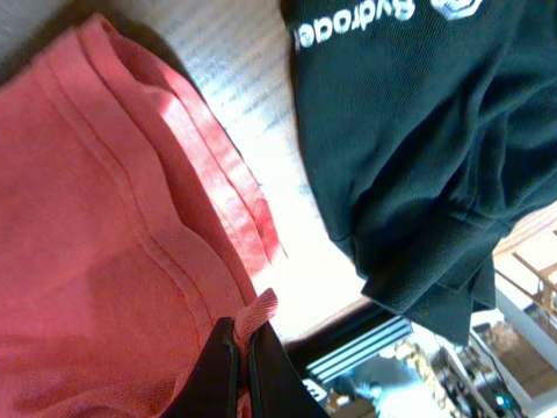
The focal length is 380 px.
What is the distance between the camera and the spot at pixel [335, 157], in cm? Maybe 19.1 centimetres.
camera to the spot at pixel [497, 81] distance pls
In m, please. It's roughly 0.185 metres from the lens.
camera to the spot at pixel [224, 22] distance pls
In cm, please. I'd estimate 14.0 centimetres.
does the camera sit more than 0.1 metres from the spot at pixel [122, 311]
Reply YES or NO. YES
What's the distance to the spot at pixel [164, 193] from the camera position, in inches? Its depth is about 6.4 inches.
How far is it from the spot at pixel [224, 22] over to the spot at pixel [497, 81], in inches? roughly 5.1 inches
